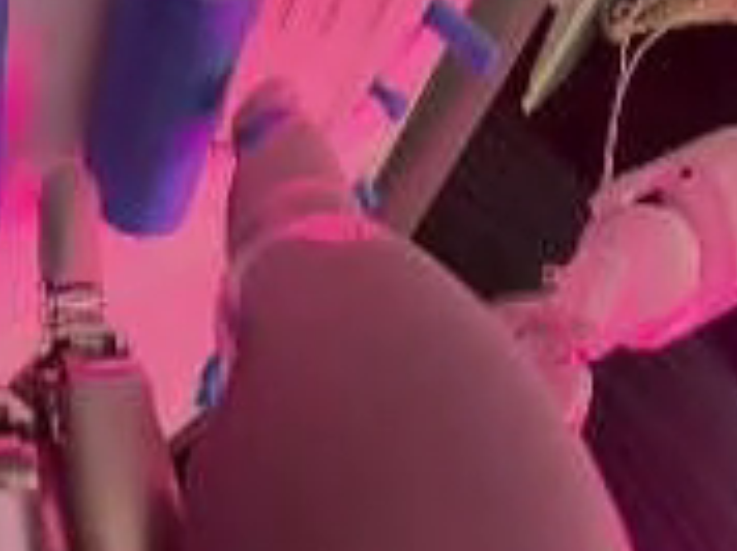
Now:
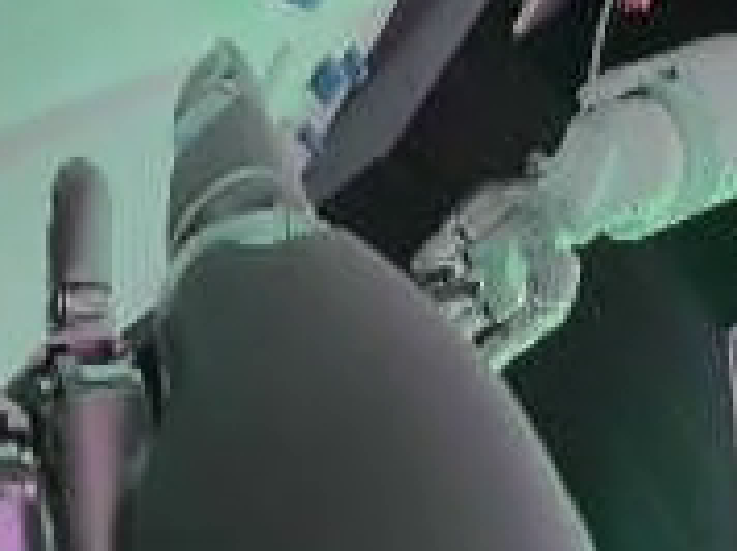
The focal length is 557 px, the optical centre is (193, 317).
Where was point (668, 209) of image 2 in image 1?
[686, 313]
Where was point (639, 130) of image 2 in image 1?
[655, 236]
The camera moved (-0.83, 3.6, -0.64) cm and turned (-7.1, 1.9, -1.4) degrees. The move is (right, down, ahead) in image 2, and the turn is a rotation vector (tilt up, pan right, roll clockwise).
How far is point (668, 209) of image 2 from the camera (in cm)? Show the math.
In image 1: (686, 313)
Lens distortion: too large to triangulate
Depth: about 34.5 cm
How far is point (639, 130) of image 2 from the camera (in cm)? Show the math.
In image 1: (655, 236)
Lens distortion: too large to triangulate
Depth: about 34.2 cm
